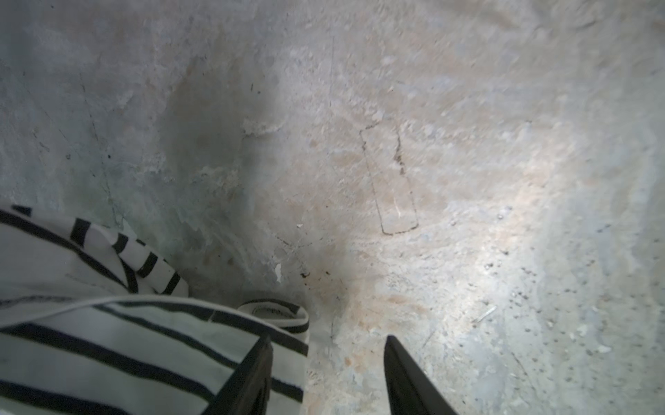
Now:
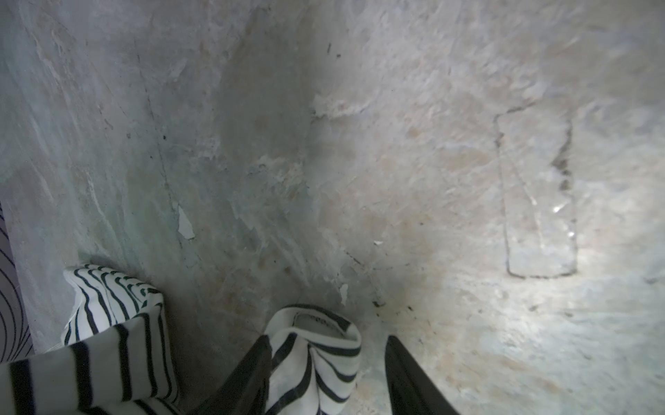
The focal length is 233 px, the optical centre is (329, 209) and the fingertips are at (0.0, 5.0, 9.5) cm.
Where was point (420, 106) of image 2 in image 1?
[316, 126]
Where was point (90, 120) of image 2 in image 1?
[21, 144]
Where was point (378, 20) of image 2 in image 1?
[283, 70]
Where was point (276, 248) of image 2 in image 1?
[219, 244]
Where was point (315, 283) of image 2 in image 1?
[254, 268]
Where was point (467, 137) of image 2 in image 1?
[346, 145]
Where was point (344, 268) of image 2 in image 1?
[277, 250]
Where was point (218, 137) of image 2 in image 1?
[164, 153]
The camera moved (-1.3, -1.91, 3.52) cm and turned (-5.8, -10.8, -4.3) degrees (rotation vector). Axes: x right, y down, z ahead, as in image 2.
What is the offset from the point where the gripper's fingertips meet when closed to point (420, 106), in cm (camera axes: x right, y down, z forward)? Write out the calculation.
Same point in image 1: (316, 126)
Lens distortion: small
Without the rotation = (316, 126) rotated by (5.8, 10.8, 4.3) degrees = (368, 98)
Parallax in x = 368 − 420 = -52 px
Pixels from centre = 368 − 329 = 39 px
Depth = (focal length × move right − pixels from centre × move ahead) / parallax = (233 × (-1.3) − 39 × 3.52) / (-52) = (-302.9 − 137.28) / (-52) = -440.18 / (-52) = 8.5 cm
Right of the camera ≈ 3.3 cm
Down from the camera ≈ -3.5 cm
From the fingertips = (right, down, depth) − fingertips = (3.3, -3.5, 8.5) − (0.0, 5.0, 9.5) = (3.3, -8.5, -1.0) cm
Would closing now pinch that exact spot? no
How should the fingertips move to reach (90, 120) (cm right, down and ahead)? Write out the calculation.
Same point in image 1: (21, 144)
Lens distortion: small
Without the rotation = (21, 144) rotated by (5.8, 10.8, 4.3) degrees = (116, 115)
Parallax in x = 116 − 90 = 26 px
Pixels from centre = 116 − 329 = -213 px
Depth = (focal length × move right − pixels from centre × move ahead) / parallax = (233 × (-1.3) − (-213) × 3.52) / 26 = (-302.9 − (-749.76)) / 26 = 446.86 / 26 = 17.2 cm
Right of the camera ≈ -17.7 cm
Down from the camera ≈ -6.2 cm
From the fingertips = (right, down, depth) − fingertips = (-17.7, -6.2, 17.2) − (0.0, 5.0, 9.5) = (-17.7, -11.2, 7.7) cm
Would closing now pinch that exact spot? no
